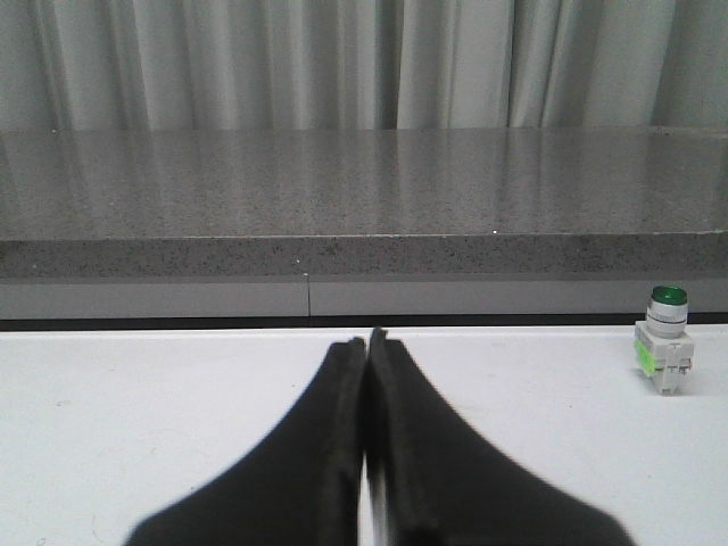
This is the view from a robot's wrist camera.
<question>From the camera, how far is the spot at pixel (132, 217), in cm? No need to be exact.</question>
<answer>Roughly 57 centimeters.</answer>
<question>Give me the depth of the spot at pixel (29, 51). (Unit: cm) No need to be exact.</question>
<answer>Roughly 107 centimeters.</answer>
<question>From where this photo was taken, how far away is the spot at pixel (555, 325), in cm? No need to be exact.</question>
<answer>Roughly 55 centimeters.</answer>
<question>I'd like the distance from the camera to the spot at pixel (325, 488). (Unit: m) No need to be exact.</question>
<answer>Roughly 0.07 meters.</answer>
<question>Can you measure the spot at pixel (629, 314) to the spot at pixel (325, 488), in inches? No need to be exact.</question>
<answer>Roughly 21 inches.</answer>
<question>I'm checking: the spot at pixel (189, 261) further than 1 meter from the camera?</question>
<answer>No.</answer>
